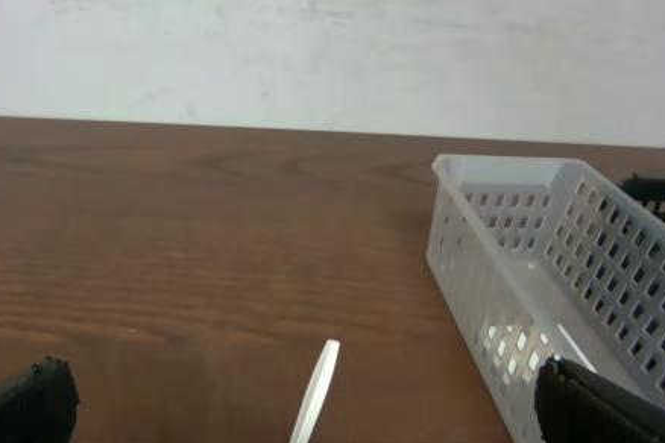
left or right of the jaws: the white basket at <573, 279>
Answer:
Right.
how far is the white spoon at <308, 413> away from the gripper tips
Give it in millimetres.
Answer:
204 mm.
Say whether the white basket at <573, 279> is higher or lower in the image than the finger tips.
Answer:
Higher.
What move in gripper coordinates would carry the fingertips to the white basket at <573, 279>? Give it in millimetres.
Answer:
213 mm to the right / 145 mm down / 251 mm forward.
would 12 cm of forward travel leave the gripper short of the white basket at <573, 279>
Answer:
Yep.
